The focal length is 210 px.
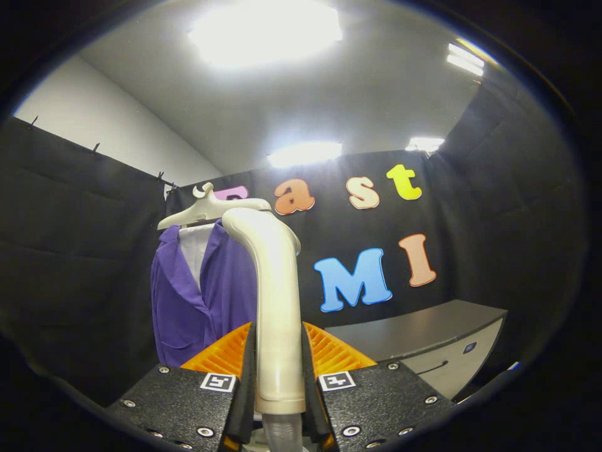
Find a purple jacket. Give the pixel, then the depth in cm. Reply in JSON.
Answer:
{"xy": [195, 295], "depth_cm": 42.0}

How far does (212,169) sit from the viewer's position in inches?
122.43

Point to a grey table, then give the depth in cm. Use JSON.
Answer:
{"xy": [421, 339], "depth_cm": 38.5}

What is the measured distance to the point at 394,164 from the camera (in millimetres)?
1163

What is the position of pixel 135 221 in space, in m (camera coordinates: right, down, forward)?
(-0.960, -0.040, 0.916)

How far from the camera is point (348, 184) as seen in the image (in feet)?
3.81

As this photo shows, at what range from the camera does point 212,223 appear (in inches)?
21.19

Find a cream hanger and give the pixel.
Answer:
(204,210)

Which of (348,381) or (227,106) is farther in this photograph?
(227,106)

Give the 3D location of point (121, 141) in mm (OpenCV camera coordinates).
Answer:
(-1503, -882, 1113)

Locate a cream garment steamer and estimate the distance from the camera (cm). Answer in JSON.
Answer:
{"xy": [275, 295], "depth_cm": 12.7}

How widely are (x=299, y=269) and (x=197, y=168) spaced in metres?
2.49

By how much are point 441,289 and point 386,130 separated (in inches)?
112.03

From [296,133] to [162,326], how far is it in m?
3.01

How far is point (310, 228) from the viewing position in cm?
108.2

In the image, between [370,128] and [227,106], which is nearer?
[227,106]

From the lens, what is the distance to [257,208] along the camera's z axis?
0.54 m

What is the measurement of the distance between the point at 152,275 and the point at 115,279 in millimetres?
501

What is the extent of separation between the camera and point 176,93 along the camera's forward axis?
1.48 m

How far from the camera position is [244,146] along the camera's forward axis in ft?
9.38

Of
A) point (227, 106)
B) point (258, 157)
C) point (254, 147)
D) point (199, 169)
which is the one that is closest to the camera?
point (227, 106)
